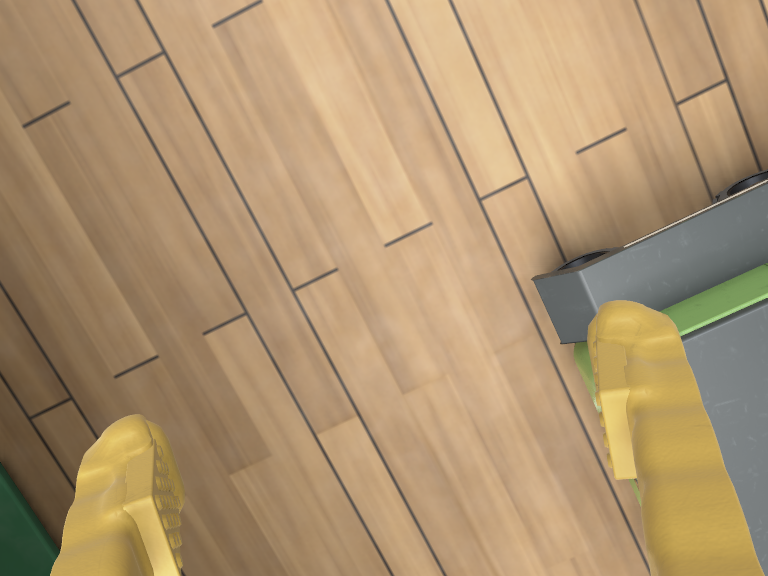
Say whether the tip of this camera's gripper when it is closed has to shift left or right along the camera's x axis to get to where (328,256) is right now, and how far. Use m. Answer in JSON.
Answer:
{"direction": "left", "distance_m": 0.074}

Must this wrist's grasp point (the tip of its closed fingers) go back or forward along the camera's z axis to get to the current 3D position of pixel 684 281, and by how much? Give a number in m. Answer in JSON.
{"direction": "forward", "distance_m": 0.678}

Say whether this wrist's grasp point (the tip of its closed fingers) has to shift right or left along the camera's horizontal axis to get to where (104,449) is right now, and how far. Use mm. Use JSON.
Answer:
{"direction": "left", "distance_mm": 59}

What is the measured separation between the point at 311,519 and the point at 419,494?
0.163m

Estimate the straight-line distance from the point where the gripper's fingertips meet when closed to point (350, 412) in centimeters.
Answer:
88.5

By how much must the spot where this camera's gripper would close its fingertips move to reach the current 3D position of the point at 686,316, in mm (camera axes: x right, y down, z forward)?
(336, 4, 642)

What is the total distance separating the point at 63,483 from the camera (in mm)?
1063

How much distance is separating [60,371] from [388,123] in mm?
568

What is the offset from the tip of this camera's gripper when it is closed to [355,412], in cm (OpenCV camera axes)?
(-4.0, 14.9, 87.1)

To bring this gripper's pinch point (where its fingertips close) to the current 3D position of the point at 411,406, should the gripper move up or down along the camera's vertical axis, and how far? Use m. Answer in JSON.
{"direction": "down", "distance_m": 0.140}

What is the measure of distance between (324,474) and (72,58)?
0.653 m

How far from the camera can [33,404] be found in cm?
103.5

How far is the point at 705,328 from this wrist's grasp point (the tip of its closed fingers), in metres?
0.694

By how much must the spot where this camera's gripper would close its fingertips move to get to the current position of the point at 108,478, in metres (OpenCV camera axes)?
(-0.055, 0.011, -0.022)

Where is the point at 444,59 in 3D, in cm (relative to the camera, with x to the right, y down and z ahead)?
(7.7, -29.0, 93.3)

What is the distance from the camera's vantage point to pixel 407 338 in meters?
1.018

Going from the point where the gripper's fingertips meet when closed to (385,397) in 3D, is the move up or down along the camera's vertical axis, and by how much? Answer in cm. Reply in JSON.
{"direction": "down", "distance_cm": 12.7}

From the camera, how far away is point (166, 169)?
0.962m

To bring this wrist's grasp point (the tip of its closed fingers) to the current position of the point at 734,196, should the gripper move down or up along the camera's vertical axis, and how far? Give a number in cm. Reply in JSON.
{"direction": "up", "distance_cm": 13.1}

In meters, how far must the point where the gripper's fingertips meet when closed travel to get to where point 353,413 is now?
0.886
